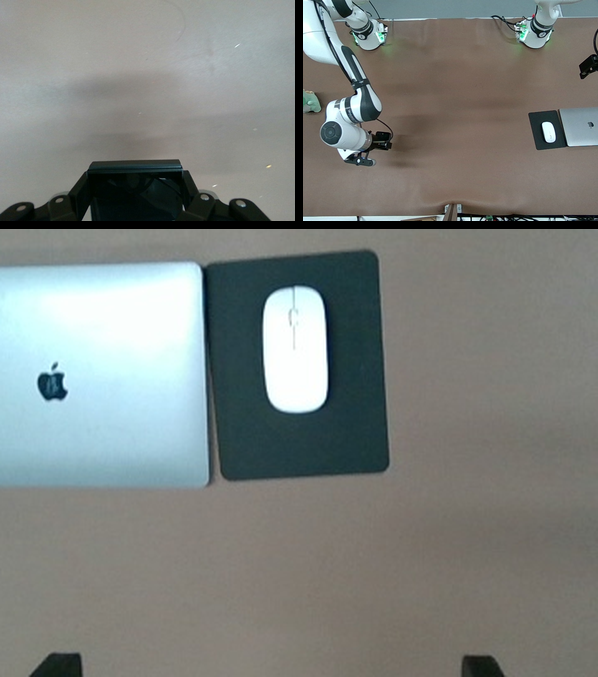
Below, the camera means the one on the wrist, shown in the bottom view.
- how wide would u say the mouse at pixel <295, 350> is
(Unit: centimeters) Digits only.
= 6.0
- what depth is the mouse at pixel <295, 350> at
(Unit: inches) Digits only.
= 23.5
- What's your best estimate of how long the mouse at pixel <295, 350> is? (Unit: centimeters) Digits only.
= 11.8
